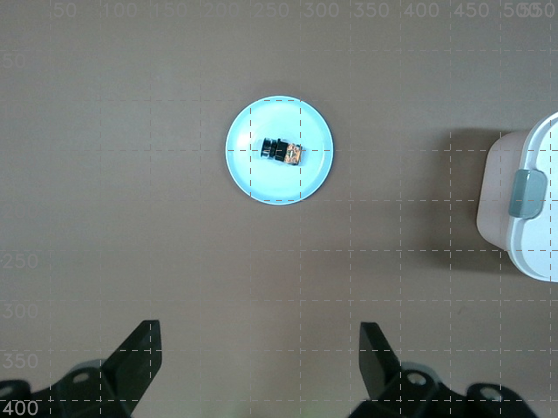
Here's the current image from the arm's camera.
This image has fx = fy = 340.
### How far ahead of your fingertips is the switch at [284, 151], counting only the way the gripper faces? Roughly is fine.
~42 cm

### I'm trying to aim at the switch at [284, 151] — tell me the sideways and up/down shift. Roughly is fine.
right 1 cm; up 13 cm

